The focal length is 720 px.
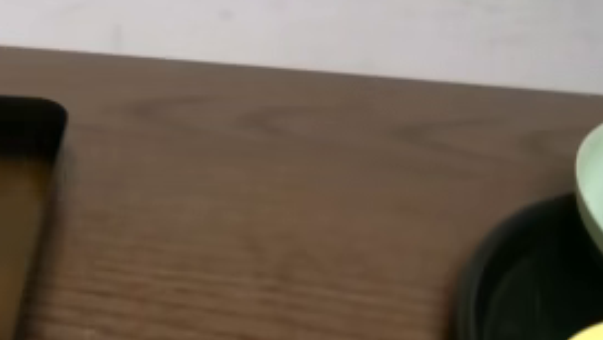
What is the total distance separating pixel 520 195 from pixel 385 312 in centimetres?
16.7

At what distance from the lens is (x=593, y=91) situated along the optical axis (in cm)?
66.5

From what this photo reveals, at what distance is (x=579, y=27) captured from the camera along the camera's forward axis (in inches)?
24.79

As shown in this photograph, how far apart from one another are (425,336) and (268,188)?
13.8 centimetres

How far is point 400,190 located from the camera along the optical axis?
473 millimetres

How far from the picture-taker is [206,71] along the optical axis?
1.923 ft

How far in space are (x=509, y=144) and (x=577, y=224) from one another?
0.122 m

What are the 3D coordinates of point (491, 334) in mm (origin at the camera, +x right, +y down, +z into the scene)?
(89, 79, 365)

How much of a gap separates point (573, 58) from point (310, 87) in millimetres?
224

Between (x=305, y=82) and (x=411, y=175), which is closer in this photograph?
(x=411, y=175)

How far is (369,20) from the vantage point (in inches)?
23.65

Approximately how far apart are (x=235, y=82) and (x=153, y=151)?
13.3cm

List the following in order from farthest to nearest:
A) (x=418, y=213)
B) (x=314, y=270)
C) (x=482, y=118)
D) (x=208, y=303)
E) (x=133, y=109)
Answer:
1. (x=482, y=118)
2. (x=133, y=109)
3. (x=418, y=213)
4. (x=314, y=270)
5. (x=208, y=303)

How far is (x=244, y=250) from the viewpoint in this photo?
0.392m

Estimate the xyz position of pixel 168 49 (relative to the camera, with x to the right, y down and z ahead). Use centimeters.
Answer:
(-11.1, -10.0, 58.9)

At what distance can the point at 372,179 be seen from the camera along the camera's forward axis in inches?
18.84

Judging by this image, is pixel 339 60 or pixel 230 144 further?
pixel 339 60

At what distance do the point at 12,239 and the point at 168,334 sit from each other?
0.336 ft

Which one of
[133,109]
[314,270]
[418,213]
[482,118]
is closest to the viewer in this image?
[314,270]

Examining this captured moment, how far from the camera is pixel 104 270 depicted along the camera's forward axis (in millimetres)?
356

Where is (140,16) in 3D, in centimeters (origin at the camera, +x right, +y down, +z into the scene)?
(-13.1, -12.5, 57.0)

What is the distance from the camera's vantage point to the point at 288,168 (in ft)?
1.550
